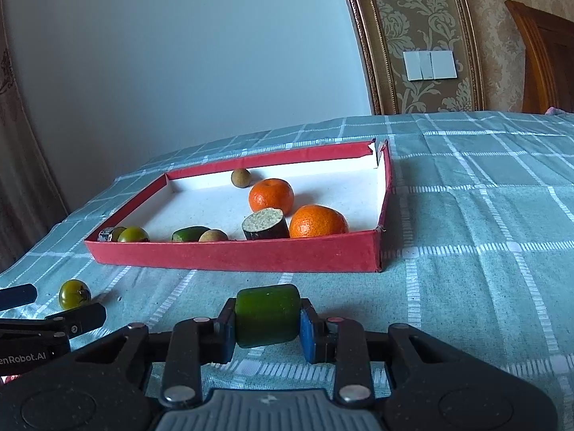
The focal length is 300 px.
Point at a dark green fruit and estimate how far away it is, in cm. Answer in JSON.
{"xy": [267, 313], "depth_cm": 12.6}
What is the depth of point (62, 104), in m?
0.851
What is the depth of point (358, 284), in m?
0.192
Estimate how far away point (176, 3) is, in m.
0.695
